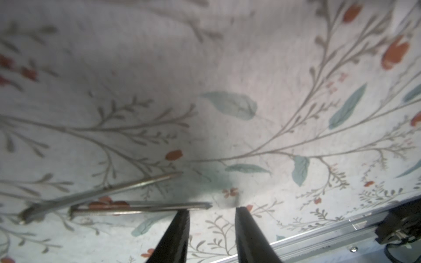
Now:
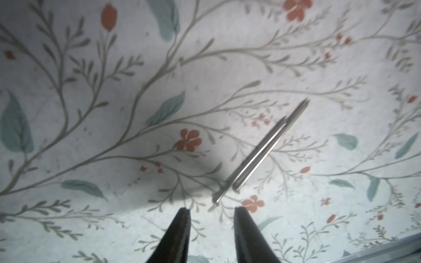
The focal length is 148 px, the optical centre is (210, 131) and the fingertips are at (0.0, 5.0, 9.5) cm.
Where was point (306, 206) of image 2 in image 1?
[201, 201]
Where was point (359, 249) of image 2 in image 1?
[296, 232]
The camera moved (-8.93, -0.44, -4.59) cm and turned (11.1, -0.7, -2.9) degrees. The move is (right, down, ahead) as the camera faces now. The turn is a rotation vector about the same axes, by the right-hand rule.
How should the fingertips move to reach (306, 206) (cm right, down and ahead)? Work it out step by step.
Match in image 1: (201, 201)
Lens distortion: small
Without the rotation = (201, 201) rotated by (-11.1, 0.7, 2.9) degrees = (197, 239)
Disparity in x = 197 - 306 = -109 px
Pixels from centre = 197 - 210 = -13 px
Depth = (focal length × move right - pixels from centre × move ahead) / disparity = (148 × (-8.93) - (-13) × (-4.59)) / (-109) = (-1321.64 - 59.67) / (-109) = -1381.31 / (-109) = 12.7 cm
Right of the camera ≈ 8.2 cm
Down from the camera ≈ 6.0 cm
From the fingertips = (right, down, depth) - fingertips = (8.2, 6.0, 12.7) - (0.0, 5.0, 9.5) = (8.2, 1.0, 3.2) cm
Would closing now pinch that exact spot? no
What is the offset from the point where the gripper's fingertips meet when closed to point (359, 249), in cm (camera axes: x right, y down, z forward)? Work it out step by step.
Match in image 1: (296, 232)
Lens distortion: small
Without the rotation = (296, 232) rotated by (-11.1, 0.7, 2.9) degrees = (307, 288)
Disparity in x = 307 - 359 = -52 px
Pixels from centre = 307 - 210 = 97 px
Depth = (focal length × move right - pixels from centre × move ahead) / disparity = (148 × (-8.93) - 97 × (-4.59)) / (-52) = (-1321.64 - (-445.23)) / (-52) = -876.41 / (-52) = 16.9 cm
Right of the camera ≈ 17.1 cm
Down from the camera ≈ 12.7 cm
From the fingertips = (right, down, depth) - fingertips = (17.1, 12.7, 16.9) - (0.0, 5.0, 9.5) = (17.1, 7.7, 7.4) cm
Would closing now pinch that exact spot? no
